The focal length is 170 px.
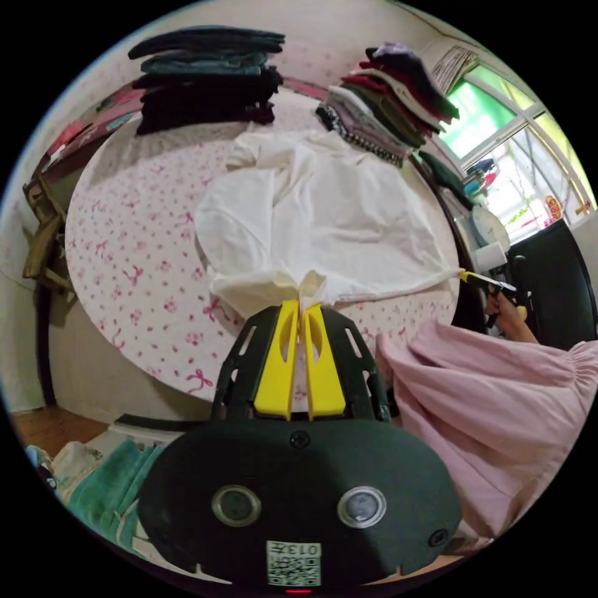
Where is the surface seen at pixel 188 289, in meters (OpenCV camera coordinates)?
(-0.134, -0.018, 0.182)

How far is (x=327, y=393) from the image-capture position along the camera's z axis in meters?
0.065

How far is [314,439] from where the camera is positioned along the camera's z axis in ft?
0.150

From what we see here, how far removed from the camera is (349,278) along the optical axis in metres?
0.272

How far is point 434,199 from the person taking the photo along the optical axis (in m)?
0.586

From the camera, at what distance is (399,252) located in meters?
0.322

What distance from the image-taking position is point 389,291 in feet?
0.908

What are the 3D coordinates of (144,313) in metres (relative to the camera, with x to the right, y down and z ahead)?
(-0.184, 0.011, 0.156)

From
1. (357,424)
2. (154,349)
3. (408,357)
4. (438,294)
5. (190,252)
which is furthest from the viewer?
(438,294)

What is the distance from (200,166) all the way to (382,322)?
41.9 cm

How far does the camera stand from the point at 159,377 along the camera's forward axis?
148 millimetres

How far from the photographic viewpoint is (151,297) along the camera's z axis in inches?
6.42

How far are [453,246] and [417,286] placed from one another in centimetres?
44.7

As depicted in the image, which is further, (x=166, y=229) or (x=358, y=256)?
(x=358, y=256)

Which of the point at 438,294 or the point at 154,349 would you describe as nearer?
the point at 154,349

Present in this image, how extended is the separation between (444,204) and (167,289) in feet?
3.351

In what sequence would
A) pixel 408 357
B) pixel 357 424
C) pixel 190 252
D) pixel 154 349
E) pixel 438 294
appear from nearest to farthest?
pixel 357 424 → pixel 154 349 → pixel 190 252 → pixel 408 357 → pixel 438 294

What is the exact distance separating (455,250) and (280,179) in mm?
685

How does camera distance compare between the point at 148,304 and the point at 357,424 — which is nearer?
the point at 357,424

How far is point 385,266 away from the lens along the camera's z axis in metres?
0.295

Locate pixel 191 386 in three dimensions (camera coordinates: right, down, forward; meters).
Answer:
(-0.122, 0.091, 0.159)

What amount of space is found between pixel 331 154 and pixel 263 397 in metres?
0.533
